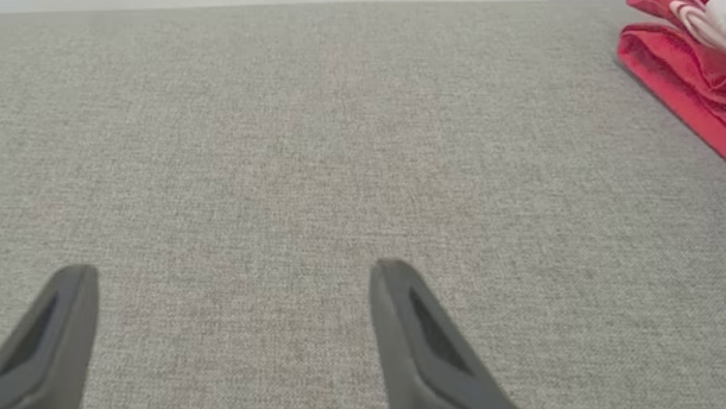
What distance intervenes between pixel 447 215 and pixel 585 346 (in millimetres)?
64

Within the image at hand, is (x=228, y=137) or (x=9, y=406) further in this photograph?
(x=228, y=137)

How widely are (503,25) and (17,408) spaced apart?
358 mm

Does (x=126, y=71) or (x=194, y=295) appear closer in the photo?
(x=194, y=295)

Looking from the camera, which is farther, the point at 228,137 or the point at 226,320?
the point at 228,137

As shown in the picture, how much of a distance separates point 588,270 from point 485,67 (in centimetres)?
14.4

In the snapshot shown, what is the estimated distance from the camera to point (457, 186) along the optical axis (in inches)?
9.95

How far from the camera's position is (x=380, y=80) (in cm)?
32.1

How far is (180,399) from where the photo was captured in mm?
172

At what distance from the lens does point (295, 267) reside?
213 millimetres

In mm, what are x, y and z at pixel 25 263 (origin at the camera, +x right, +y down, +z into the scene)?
(-107, 18, 205)

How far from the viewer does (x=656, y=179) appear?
265 millimetres

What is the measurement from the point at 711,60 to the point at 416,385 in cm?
27.7

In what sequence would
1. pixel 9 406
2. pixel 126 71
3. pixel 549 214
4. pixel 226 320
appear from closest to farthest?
pixel 9 406 → pixel 226 320 → pixel 549 214 → pixel 126 71

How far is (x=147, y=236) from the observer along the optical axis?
22.0cm

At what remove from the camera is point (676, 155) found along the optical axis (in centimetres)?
27.8

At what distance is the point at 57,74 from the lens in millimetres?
317

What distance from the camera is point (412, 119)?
29.1cm

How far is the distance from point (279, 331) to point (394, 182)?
0.082 metres

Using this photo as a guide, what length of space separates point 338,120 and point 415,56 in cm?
8.1

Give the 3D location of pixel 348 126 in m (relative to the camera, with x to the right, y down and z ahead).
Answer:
(-0.006, -0.031, 0.285)

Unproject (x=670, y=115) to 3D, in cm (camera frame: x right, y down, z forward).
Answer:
(12.5, -3.6, 30.5)

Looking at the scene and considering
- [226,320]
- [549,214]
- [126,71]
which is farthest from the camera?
[126,71]
